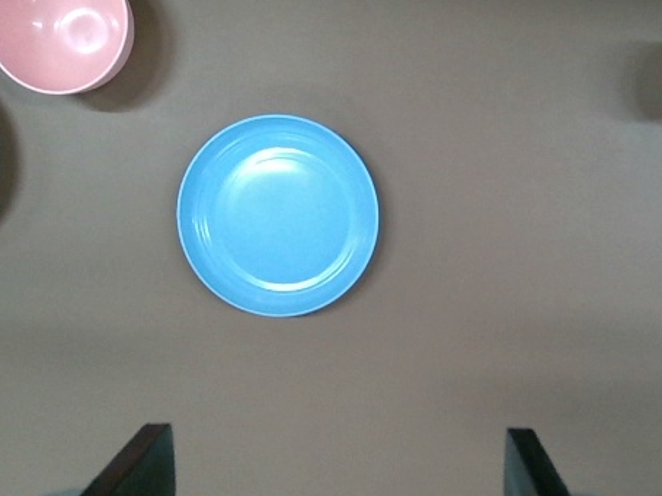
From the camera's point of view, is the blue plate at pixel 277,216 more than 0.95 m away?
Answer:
Nope
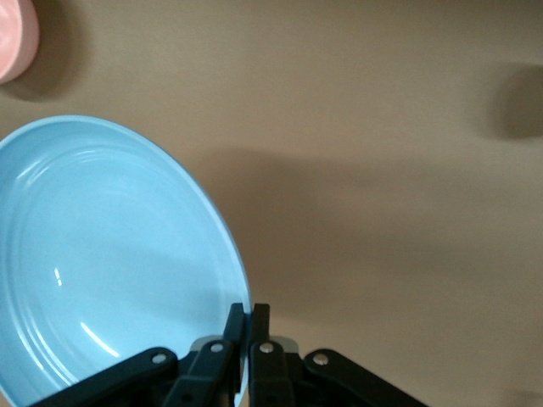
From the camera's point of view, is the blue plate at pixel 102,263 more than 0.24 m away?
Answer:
Nope
